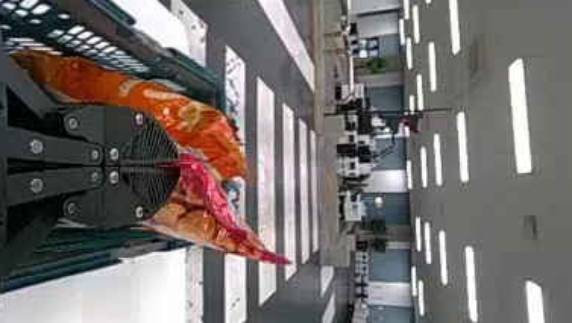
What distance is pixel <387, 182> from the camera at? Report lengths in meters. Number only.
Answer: 14.91
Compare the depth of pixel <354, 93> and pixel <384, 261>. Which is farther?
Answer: pixel <384, 261>
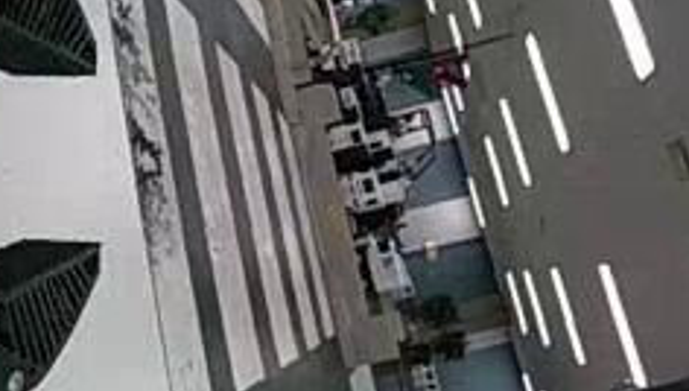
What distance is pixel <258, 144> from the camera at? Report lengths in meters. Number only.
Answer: 4.93
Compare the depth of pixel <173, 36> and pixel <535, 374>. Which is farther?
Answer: pixel <535, 374>
